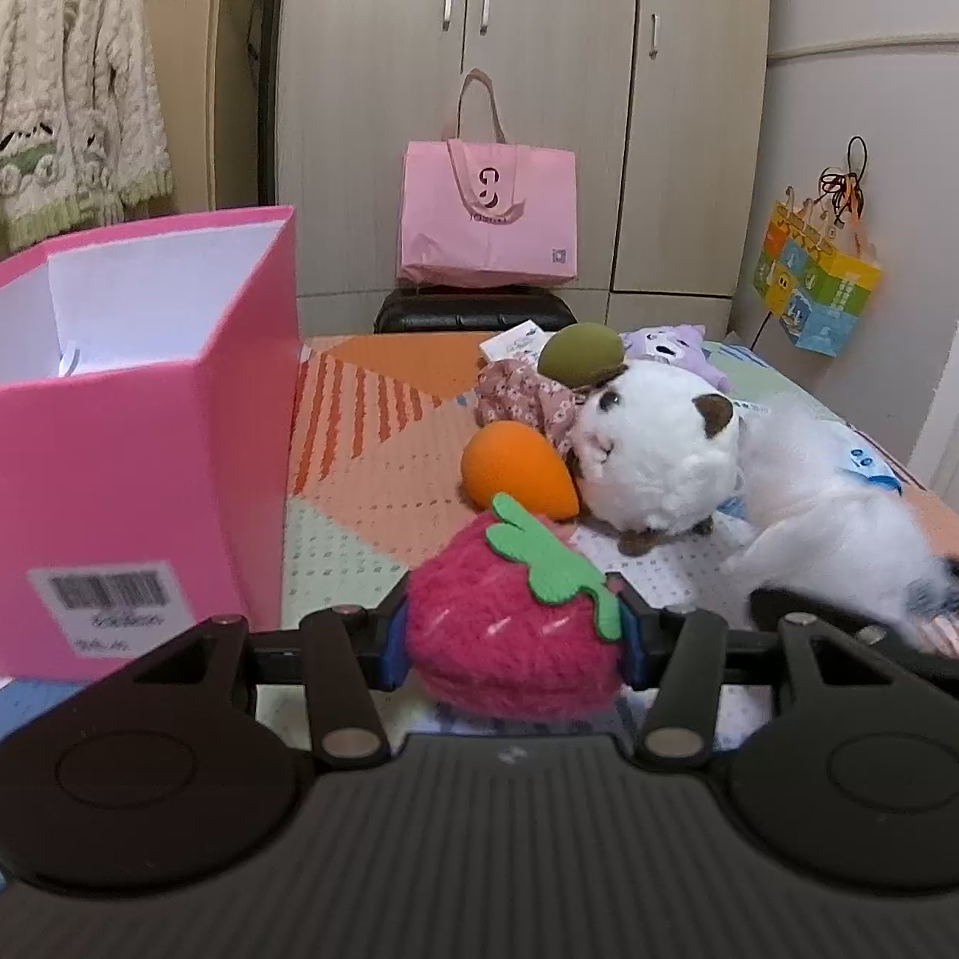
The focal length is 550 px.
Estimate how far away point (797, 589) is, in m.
0.14
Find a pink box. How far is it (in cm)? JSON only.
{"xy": [103, 391], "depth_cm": 9.3}
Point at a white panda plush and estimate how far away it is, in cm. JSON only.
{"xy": [652, 461], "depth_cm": 20.6}
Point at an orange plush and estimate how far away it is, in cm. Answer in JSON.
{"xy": [504, 457], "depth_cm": 22.7}
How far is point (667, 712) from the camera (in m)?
0.07
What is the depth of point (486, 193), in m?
0.90
